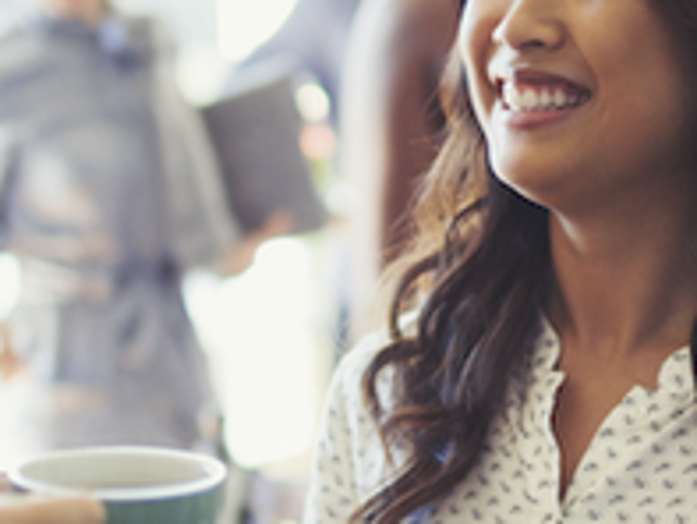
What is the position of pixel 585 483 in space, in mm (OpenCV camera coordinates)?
(173, 161, 1177)

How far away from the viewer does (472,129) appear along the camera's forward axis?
4.68 feet

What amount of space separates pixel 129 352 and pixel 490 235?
1.64 metres

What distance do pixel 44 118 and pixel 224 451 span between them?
66 centimetres

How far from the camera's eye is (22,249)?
9.55ft

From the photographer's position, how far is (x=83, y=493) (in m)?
0.88

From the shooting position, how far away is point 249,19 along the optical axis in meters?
4.64

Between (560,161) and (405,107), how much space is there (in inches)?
45.7

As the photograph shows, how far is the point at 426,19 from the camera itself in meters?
2.29

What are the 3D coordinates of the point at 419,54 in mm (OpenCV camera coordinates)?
(102, -293, 2303)

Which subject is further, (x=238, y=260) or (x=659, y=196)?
(x=238, y=260)

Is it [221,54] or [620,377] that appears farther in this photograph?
[221,54]

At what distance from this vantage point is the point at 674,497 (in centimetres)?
116

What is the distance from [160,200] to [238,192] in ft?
0.59

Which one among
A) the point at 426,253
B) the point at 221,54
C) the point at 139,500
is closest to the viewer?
the point at 139,500

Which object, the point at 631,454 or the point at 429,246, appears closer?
the point at 631,454

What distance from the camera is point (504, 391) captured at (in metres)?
1.24

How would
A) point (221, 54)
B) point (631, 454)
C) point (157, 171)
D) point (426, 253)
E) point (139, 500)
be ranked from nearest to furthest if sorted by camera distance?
1. point (139, 500)
2. point (631, 454)
3. point (426, 253)
4. point (157, 171)
5. point (221, 54)

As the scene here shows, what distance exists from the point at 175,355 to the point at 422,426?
175 cm

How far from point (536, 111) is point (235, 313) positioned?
3.56 meters

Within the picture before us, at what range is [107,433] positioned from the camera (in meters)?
2.89

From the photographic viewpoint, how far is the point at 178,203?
2.94 metres

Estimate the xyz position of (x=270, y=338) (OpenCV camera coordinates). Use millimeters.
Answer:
(-222, 220, 4738)
